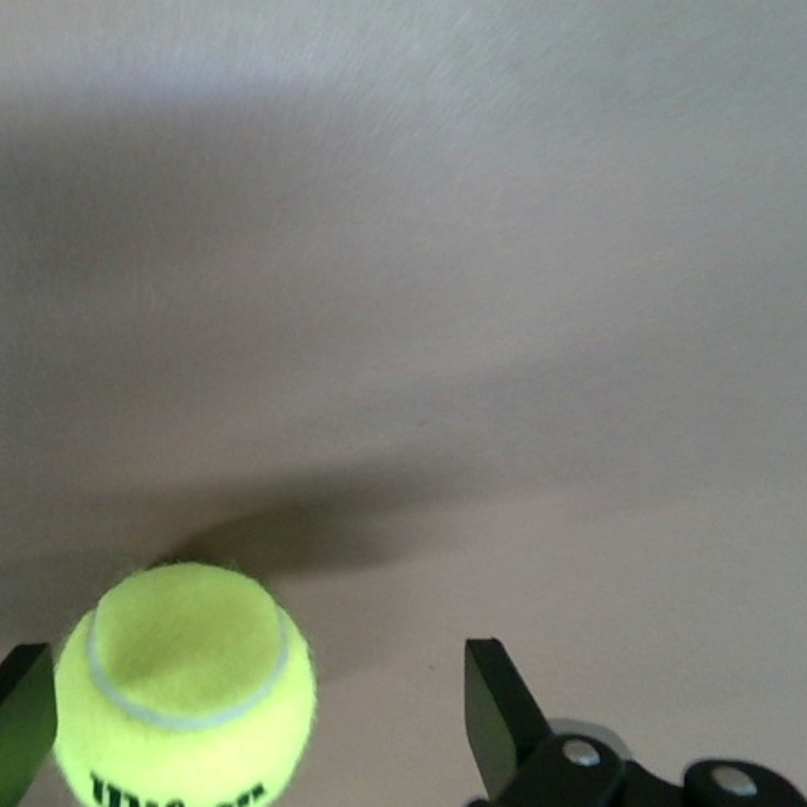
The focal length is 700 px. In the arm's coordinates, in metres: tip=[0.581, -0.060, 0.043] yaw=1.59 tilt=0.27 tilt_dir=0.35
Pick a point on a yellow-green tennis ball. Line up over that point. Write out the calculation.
Yellow-green tennis ball: at (184, 681)
Where the gripper would land: (260, 637)
Offset right in the image ≈ -0.017 m
Offset up in the image ≈ 0.000 m
Image right, in the arm's axes = (cos(yaw), sin(yaw)) = (cos(1.59), sin(1.59)) = (-0.019, 1.000)
Image up, in the arm's axes = (-sin(yaw), cos(yaw)) = (-1.000, -0.019)
Move = offset right × image right + offset up × image up = -0.017 × (-0.019, 1.000) + 0.000 × (-1.000, -0.019) = (0.000, -0.017) m
Goal = tip + move = (0.581, -0.060) + (0.000, -0.017) = (0.581, -0.077) m
Distance to move = √(0.000² + (-0.017)²) = 0.017 m
Already lined up (within 0.02 m)? 0.017 < 0.02, so yes
